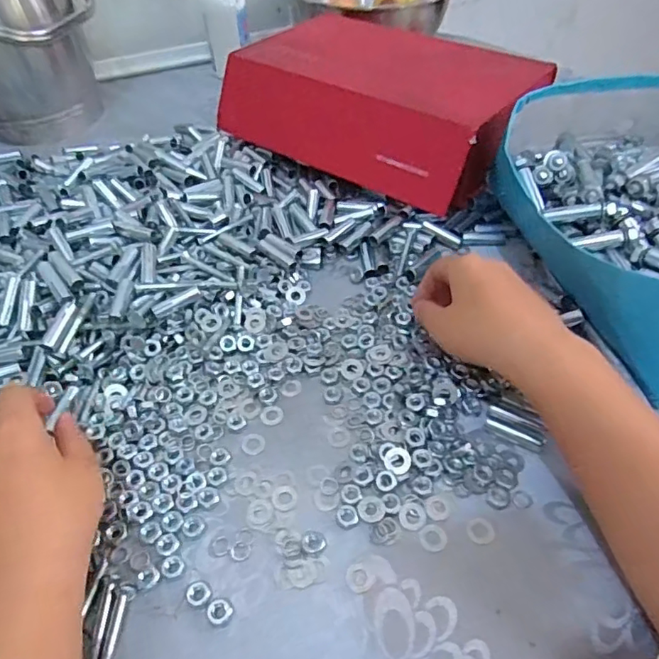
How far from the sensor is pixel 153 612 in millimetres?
298

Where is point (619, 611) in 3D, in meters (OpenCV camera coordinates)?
(0.155, 0.151, 0.293)

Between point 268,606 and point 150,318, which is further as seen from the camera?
point 150,318

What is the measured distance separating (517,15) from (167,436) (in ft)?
3.911

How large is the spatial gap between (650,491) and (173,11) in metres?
0.899

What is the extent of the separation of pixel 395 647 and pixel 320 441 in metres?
0.132

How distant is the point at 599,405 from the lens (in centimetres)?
29.0

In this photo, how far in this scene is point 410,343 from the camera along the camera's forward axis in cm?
41.6

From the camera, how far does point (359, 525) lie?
32.9cm

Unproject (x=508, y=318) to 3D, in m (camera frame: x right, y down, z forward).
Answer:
(0.104, -0.006, 0.318)

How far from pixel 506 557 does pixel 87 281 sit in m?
0.358

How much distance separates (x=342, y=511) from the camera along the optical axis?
334 millimetres

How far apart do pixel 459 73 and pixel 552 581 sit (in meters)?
0.489

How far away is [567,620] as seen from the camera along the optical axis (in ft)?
0.948

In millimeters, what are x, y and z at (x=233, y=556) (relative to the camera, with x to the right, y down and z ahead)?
(-56, 133, 320)

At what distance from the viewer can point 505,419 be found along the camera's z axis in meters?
0.366

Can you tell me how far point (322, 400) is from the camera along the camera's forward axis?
0.394 m

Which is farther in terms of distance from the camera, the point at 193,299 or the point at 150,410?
the point at 193,299

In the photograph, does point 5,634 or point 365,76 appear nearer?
point 5,634

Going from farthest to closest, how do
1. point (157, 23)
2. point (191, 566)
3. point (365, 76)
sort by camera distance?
point (157, 23) > point (365, 76) > point (191, 566)

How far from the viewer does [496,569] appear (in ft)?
1.009

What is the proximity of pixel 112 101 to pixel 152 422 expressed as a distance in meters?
0.566

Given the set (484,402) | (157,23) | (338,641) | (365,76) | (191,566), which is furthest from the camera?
(157,23)
